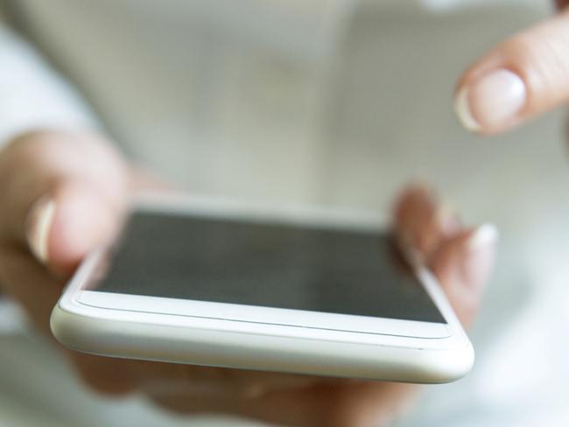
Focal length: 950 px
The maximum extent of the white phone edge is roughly 6.5 cm.
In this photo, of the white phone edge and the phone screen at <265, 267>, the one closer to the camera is the white phone edge.
